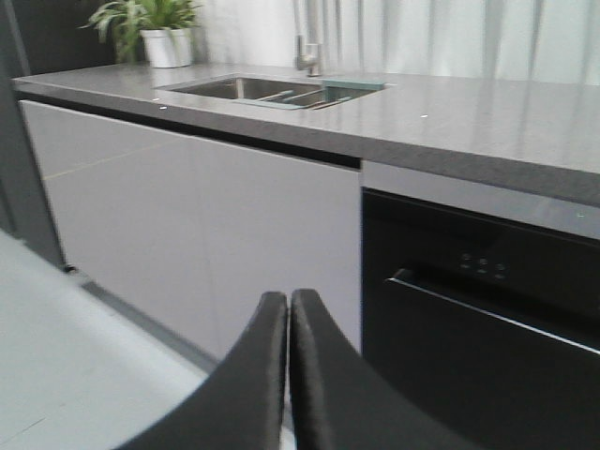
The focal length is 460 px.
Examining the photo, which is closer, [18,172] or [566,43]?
[566,43]

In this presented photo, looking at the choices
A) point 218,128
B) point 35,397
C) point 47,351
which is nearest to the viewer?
point 218,128

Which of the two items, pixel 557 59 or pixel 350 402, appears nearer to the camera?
pixel 350 402

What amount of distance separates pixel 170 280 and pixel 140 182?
0.305 meters

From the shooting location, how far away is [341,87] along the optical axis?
51.60 inches

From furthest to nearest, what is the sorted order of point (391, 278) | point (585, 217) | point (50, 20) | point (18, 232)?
point (18, 232) > point (50, 20) > point (391, 278) > point (585, 217)

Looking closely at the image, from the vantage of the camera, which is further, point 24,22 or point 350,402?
point 24,22

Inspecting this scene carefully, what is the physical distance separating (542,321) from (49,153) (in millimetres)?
1565

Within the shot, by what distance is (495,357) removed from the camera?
71.6cm

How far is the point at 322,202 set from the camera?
869 mm

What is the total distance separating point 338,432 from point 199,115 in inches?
39.28

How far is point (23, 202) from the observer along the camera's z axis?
2016mm

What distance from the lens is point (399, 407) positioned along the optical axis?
0.224ft

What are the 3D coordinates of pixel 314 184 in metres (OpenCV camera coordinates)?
(0.052, -0.038, 0.864)

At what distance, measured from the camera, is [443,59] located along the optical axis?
4.260ft

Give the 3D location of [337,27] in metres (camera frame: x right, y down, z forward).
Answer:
(0.161, -0.556, 1.466)

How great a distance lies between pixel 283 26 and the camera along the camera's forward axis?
5.256ft

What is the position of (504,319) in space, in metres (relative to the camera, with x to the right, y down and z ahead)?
(0.317, 0.167, 0.679)

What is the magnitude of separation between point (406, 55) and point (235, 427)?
1.426 meters

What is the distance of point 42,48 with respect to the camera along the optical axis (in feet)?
5.699

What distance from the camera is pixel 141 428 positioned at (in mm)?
1232

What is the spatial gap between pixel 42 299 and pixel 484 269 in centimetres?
169.5

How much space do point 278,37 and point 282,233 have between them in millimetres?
928
